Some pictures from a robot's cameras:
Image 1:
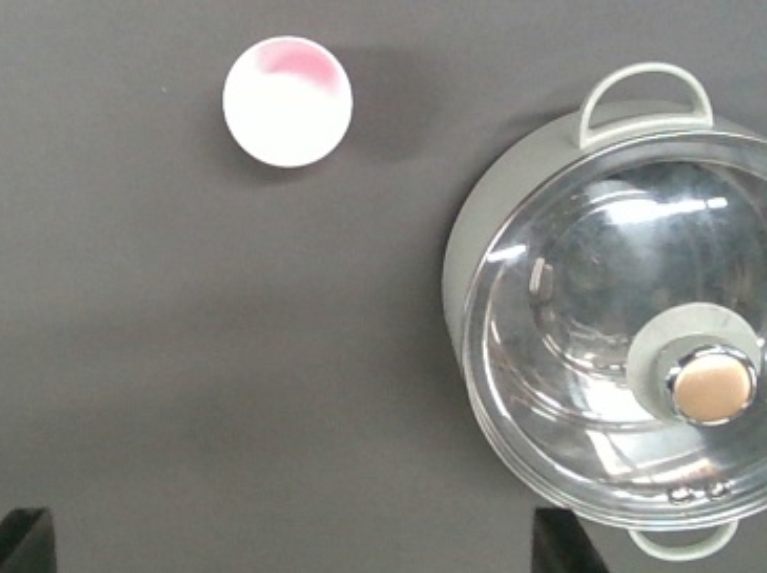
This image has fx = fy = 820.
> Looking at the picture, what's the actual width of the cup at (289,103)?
about 0.085 m
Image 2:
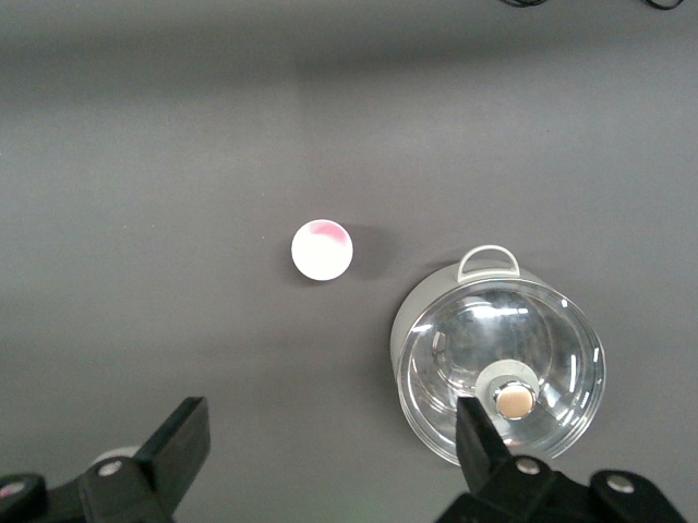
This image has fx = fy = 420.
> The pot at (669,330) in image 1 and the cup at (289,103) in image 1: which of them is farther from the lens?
the cup
